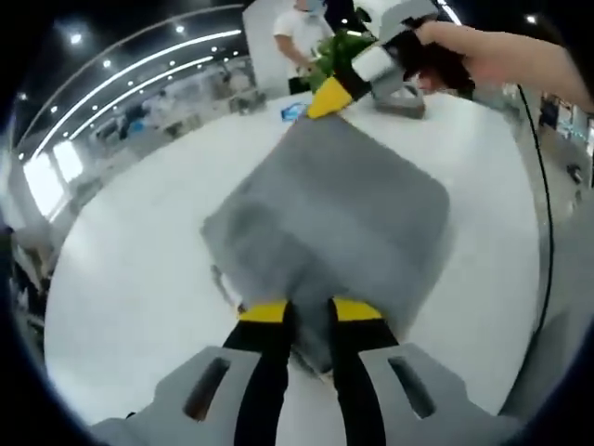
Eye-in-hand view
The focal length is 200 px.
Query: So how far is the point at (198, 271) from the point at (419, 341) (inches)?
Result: 8.3
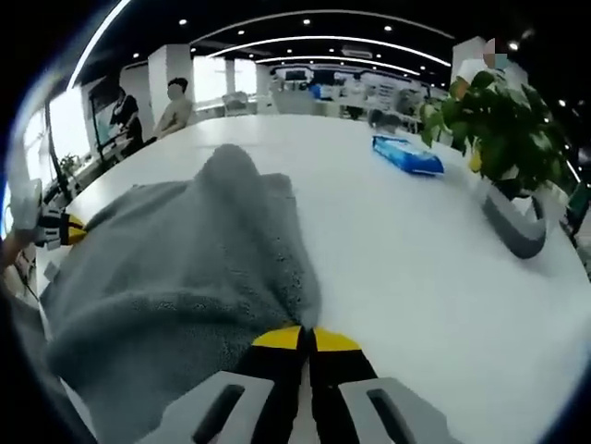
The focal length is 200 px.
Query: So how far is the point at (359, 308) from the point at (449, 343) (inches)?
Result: 2.8
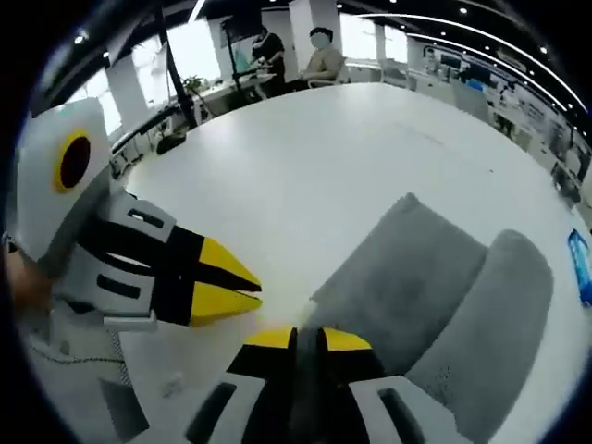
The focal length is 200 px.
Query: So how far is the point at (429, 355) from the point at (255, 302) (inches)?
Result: 4.9
